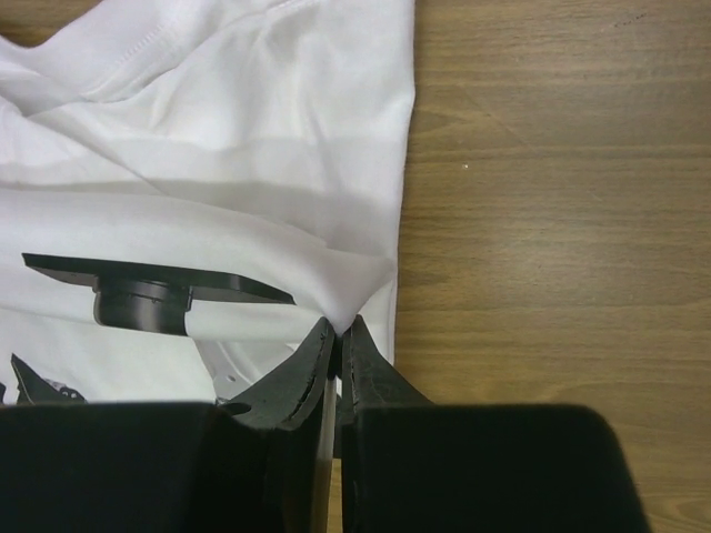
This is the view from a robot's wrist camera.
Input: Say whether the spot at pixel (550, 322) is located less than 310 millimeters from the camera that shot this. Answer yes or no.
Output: yes
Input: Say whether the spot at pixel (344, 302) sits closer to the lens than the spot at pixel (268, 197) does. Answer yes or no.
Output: yes
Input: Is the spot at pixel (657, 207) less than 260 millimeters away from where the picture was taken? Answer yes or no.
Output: yes
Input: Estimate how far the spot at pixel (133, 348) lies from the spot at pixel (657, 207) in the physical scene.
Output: I'd say 253 millimeters.
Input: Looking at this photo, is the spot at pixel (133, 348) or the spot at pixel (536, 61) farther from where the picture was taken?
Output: I'd go with the spot at pixel (133, 348).
